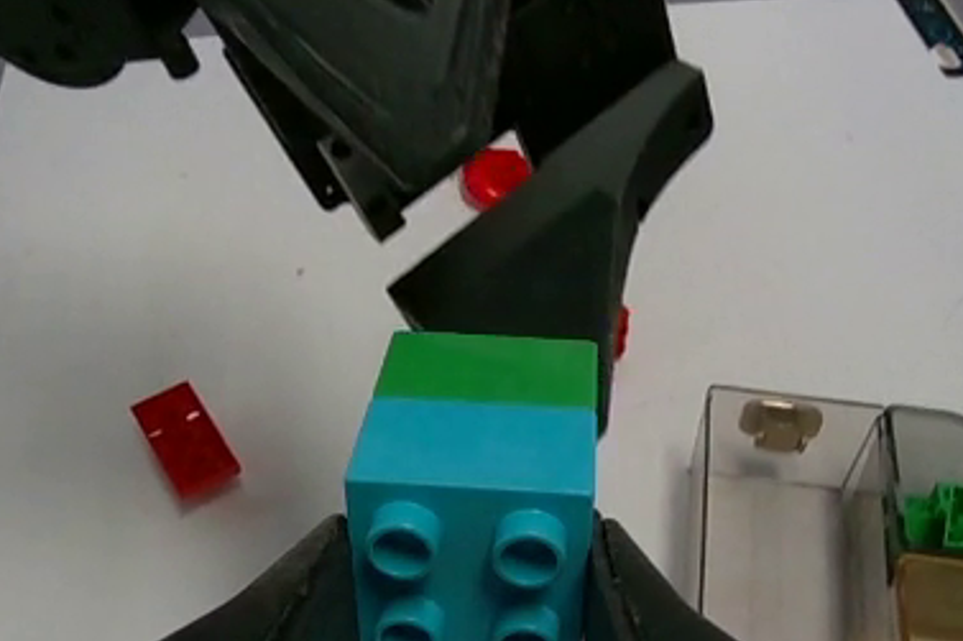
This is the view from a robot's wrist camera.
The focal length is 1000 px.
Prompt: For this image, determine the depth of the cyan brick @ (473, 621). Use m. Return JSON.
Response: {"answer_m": 0.141}

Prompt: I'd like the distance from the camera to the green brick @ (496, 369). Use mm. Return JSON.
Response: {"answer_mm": 142}

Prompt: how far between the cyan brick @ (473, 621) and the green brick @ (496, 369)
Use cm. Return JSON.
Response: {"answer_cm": 3.6}

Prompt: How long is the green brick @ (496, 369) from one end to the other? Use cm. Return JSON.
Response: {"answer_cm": 3.1}

